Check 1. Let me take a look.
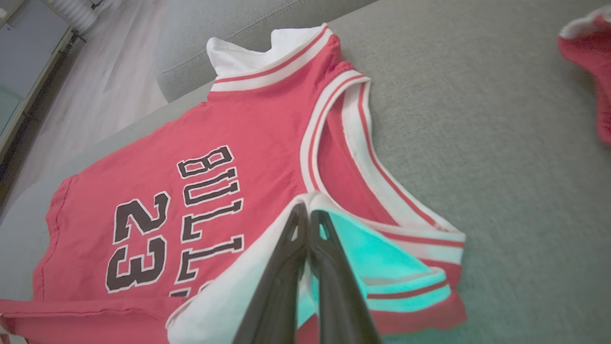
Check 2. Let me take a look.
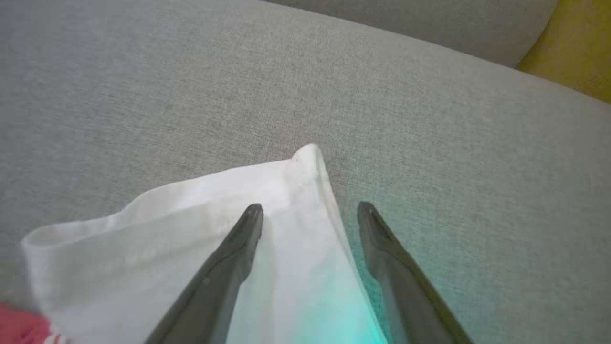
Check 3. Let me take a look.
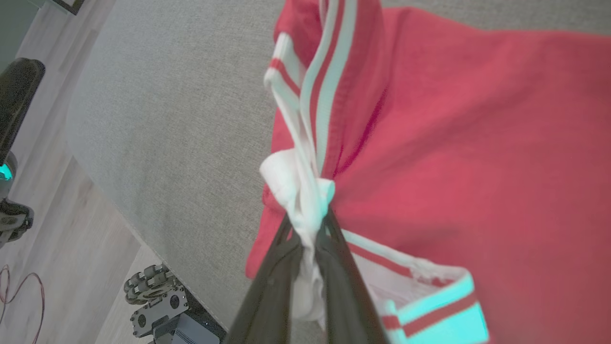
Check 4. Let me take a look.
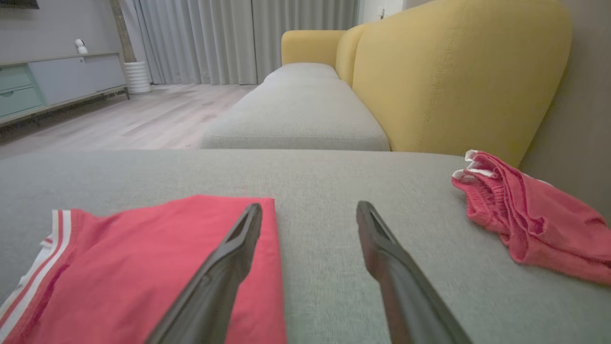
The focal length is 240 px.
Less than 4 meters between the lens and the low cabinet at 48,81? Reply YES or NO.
YES
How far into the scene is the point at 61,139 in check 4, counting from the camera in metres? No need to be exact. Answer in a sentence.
The point at 61,139 in check 4 sits 1.59 meters from the camera.
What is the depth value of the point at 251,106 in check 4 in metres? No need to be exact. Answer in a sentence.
The point at 251,106 in check 4 appears at a camera distance of 0.82 meters.
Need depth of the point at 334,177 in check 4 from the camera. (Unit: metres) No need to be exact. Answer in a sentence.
The image puts the point at 334,177 in check 4 at a depth of 0.35 meters.
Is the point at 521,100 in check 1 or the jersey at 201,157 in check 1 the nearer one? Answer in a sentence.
Of the point at 521,100 in check 1 and the jersey at 201,157 in check 1, the shallower in depth is the point at 521,100 in check 1.
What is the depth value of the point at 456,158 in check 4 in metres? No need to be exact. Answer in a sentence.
Measured from the camera, the point at 456,158 in check 4 is 0.46 meters away.
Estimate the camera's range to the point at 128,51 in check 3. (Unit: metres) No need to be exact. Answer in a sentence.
Seen from the camera, the point at 128,51 in check 3 lies at a depth of 0.29 meters.
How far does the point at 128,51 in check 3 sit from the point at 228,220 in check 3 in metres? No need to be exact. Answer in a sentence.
Between the point at 228,220 in check 3 and the point at 128,51 in check 3, the distance is 0.29 meters.
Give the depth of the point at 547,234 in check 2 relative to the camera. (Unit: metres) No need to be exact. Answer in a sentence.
The z-distance from the camera to the point at 547,234 in check 2 is 0.12 meters.
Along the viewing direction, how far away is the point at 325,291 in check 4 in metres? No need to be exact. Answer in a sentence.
From the lens, the point at 325,291 in check 4 is about 0.20 meters away.
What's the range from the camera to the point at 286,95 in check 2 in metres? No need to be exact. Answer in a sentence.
From the lens, the point at 286,95 in check 2 is about 0.14 meters away.
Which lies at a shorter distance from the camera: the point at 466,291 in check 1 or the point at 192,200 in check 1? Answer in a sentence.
For the point at 466,291 in check 1 versus the point at 192,200 in check 1, closer to the camera is the point at 466,291 in check 1.
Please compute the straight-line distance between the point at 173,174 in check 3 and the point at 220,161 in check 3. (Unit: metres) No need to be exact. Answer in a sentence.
The distance separating the point at 173,174 in check 3 and the point at 220,161 in check 3 is roughly 0.06 meters.
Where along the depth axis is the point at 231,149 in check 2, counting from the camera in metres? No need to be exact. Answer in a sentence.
The scene depth at the point at 231,149 in check 2 is 0.12 meters.
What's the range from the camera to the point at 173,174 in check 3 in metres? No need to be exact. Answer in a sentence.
Measured from the camera, the point at 173,174 in check 3 is 0.21 meters away.
